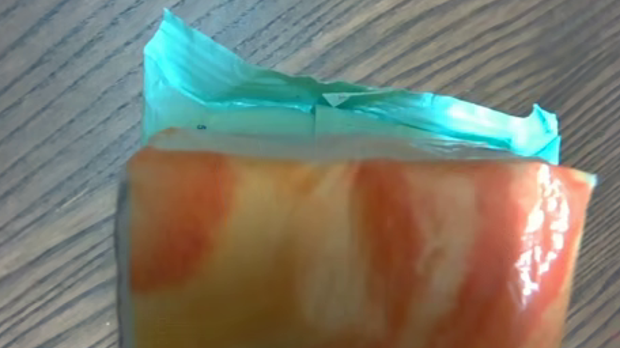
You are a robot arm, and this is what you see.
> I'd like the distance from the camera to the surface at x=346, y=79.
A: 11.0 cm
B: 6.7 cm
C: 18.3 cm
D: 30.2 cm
C
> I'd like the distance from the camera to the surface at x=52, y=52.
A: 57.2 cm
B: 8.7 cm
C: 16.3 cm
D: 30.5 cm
C
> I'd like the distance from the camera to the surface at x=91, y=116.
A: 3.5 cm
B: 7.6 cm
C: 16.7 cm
C
